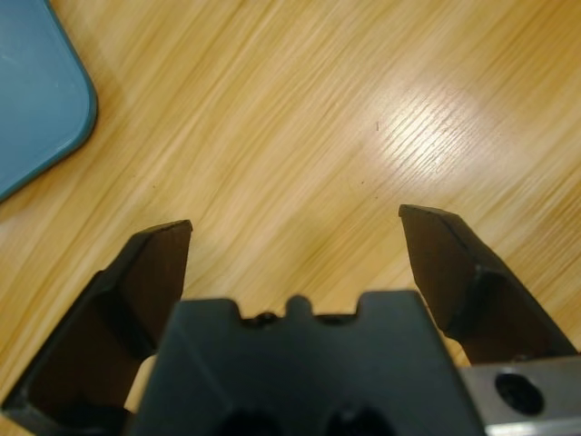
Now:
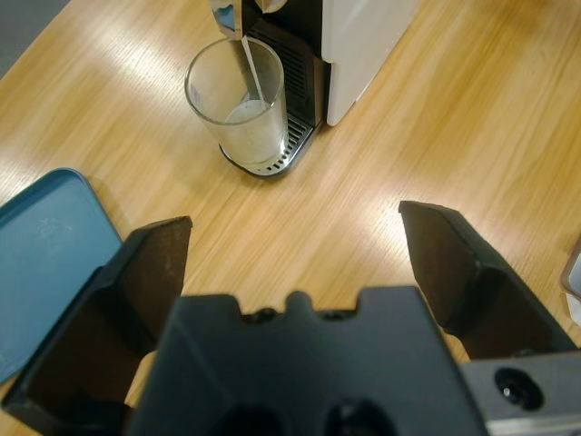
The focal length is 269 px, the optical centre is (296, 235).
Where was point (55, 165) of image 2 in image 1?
out of view
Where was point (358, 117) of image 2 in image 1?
out of view
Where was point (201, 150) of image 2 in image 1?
out of view
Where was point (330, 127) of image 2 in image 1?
out of view
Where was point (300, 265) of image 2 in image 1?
[360, 126]
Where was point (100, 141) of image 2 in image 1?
out of view
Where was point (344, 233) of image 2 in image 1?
[440, 81]
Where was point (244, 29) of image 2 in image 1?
out of view
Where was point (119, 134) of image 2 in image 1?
out of view
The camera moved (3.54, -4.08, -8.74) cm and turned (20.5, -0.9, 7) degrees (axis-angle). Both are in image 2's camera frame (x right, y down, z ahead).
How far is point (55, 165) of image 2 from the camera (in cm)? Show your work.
Match in image 1: out of view, so can't triangulate
Depth: about 31.2 cm
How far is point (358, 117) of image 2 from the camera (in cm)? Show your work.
Match in image 1: out of view, so can't triangulate
Depth: about 30.2 cm
